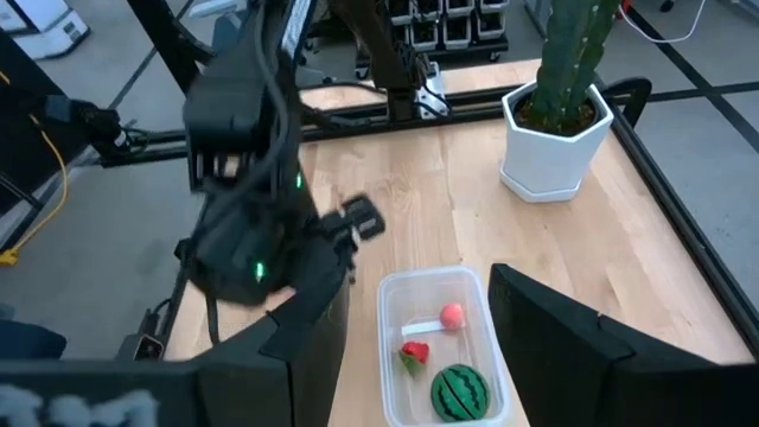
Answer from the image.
How far ahead of your fingertips is the strawberry at pixel 414,351, counting only the way the gripper faces, in millimeters? Leave out the unit.

269

